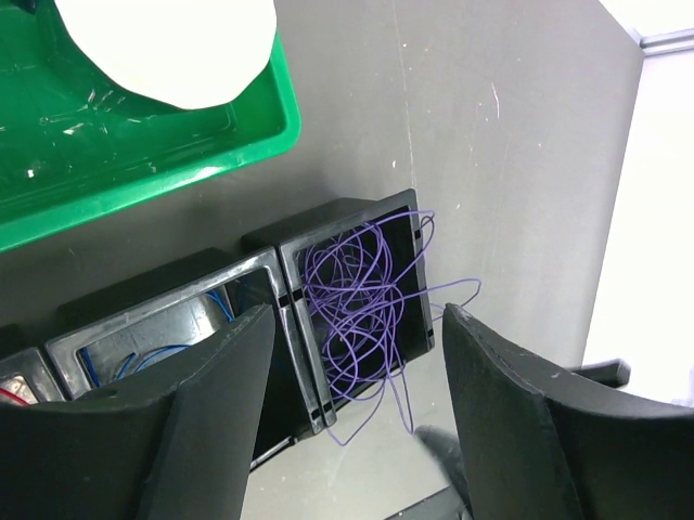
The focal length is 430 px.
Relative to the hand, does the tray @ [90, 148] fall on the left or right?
Left.
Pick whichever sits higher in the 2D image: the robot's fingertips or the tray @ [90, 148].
The tray @ [90, 148].
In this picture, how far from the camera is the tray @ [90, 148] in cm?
24 centimeters.
